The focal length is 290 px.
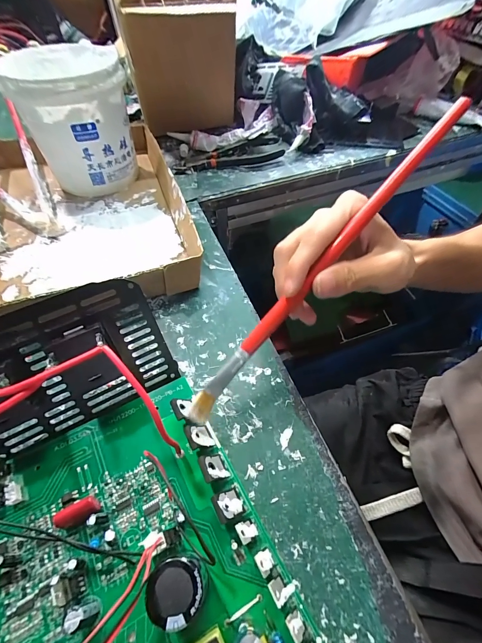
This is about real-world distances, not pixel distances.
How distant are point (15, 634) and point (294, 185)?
47.6cm

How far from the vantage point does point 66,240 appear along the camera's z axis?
0.323m

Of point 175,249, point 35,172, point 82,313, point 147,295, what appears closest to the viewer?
point 82,313

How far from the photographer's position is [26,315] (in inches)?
7.13

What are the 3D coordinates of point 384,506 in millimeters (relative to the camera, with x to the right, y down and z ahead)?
(155, 202, 315)

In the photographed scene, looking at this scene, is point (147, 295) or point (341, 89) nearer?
point (147, 295)

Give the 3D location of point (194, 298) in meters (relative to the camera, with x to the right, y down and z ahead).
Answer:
(-0.046, -0.021, 0.281)

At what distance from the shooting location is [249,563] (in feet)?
0.525

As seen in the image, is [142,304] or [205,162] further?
[205,162]

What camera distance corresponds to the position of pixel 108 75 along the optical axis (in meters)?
0.296

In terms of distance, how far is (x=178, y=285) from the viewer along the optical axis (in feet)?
0.900

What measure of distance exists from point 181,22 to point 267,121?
0.201 metres

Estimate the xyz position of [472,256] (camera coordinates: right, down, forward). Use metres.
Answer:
(0.212, -0.059, 0.277)

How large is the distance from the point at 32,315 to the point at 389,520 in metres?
0.386

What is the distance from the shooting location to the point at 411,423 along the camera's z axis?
347mm

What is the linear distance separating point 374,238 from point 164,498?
0.720ft

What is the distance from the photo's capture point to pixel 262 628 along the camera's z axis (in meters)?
0.144

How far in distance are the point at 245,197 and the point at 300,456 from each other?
1.064ft

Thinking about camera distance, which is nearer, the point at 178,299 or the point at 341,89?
the point at 178,299

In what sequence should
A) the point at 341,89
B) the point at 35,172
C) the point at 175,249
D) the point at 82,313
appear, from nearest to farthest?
the point at 82,313
the point at 175,249
the point at 35,172
the point at 341,89

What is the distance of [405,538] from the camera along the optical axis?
0.985 ft

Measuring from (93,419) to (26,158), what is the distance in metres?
0.356

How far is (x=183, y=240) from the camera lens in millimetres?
321
